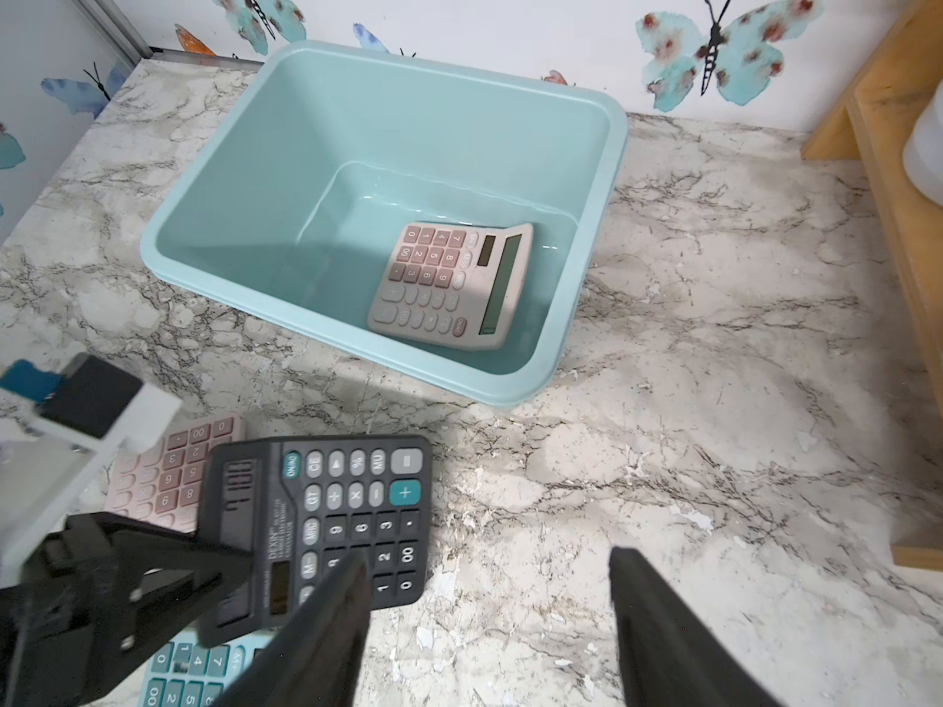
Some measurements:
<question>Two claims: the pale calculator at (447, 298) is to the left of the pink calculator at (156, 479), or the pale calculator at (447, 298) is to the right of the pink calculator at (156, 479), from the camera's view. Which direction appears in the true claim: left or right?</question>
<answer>right</answer>
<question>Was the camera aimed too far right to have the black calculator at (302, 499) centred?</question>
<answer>yes</answer>
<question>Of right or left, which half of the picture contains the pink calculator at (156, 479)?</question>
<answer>left</answer>
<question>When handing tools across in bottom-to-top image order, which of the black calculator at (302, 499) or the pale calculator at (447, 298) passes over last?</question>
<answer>the pale calculator</answer>
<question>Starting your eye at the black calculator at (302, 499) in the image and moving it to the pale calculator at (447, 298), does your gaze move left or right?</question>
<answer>right</answer>
